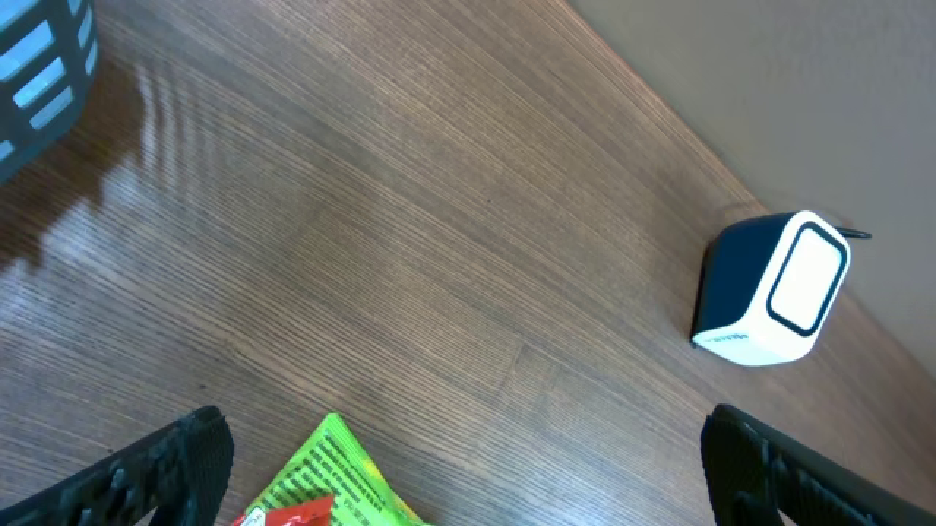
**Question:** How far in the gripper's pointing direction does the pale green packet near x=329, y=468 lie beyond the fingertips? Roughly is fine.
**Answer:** The approach-axis offset between the TCP and the pale green packet near x=329, y=468 is 0.09 meters.

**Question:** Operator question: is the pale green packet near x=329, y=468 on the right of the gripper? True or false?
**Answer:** False.

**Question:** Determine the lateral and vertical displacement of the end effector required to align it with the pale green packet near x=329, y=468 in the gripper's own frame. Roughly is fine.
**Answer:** Aligning the claw with the pale green packet near x=329, y=468 in the end effector's frame takes 0.07 meters to the left and 0.12 meters down.

